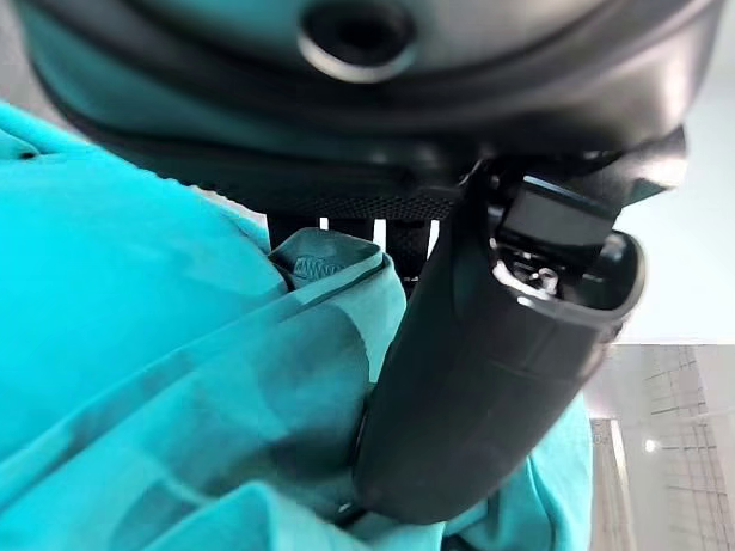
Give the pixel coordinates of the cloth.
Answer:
[170, 381]

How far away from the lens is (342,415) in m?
0.079

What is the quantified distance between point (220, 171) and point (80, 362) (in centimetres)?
8.4

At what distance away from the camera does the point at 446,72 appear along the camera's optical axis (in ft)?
0.144

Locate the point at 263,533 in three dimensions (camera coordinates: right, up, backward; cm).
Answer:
(-1.9, -4.8, -6.7)

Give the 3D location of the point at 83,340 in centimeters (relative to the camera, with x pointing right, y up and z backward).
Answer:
(-8.5, -2.0, -11.4)

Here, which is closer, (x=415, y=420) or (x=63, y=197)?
(x=415, y=420)

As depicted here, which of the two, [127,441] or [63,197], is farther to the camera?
[63,197]

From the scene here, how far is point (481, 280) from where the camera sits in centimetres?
5.5

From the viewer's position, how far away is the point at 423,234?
0.374 ft

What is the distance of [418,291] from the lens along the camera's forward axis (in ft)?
0.222

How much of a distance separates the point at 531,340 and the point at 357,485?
0.052m

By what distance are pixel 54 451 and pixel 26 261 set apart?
0.091m

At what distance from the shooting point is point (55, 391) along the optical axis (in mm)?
102

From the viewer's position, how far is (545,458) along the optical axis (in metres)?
0.084

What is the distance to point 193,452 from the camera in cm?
7.5

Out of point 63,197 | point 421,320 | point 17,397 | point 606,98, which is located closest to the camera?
point 606,98

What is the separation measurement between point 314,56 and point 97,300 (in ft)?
0.387
